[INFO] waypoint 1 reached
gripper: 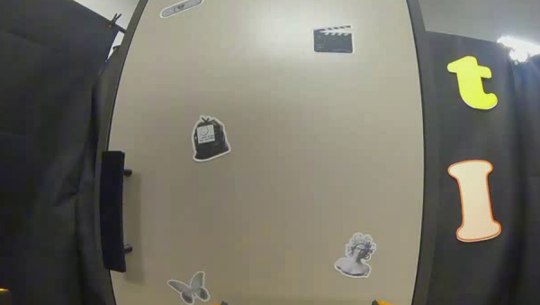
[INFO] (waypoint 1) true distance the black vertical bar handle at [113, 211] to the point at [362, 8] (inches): 15.0
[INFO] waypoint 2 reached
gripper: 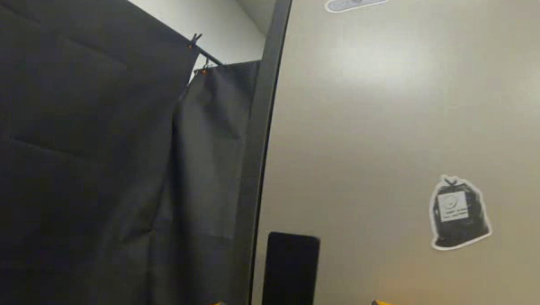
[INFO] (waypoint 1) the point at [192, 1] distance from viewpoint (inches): 12.6
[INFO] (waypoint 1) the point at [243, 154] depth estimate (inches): 11.3
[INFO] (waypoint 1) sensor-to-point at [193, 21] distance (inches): 12.4
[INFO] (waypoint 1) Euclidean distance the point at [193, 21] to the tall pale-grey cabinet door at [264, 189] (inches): 9.7
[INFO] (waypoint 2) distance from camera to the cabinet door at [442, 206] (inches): 5.8
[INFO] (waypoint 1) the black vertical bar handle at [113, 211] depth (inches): 10.8
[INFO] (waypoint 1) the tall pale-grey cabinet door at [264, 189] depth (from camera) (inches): 11.0
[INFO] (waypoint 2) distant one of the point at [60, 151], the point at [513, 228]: point at [60, 151]
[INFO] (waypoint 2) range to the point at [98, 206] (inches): 23.6
